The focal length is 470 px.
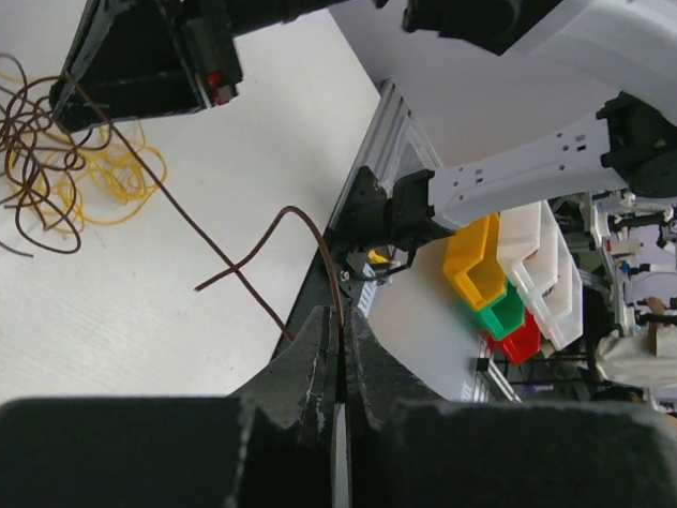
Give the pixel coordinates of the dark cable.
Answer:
[256,251]

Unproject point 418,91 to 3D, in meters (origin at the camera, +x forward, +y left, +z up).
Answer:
(0.826, -0.145, 0.293)

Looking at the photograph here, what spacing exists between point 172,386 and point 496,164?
0.383m

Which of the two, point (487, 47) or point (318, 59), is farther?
point (318, 59)

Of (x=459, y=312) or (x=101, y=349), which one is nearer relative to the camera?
(x=101, y=349)

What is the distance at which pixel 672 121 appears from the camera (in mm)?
321

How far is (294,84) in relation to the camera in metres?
0.599

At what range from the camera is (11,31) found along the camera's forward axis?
348 millimetres

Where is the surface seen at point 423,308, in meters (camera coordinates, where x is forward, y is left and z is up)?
(0.799, -0.150, -0.096)

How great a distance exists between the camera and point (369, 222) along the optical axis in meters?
0.612

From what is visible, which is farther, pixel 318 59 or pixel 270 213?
pixel 318 59

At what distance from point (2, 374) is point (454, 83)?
0.750m

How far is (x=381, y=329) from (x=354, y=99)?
0.357 metres

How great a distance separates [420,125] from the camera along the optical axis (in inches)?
34.80

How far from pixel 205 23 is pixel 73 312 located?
247 millimetres

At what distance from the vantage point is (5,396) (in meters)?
0.311

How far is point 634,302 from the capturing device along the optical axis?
3.197m

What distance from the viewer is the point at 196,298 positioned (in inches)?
17.27
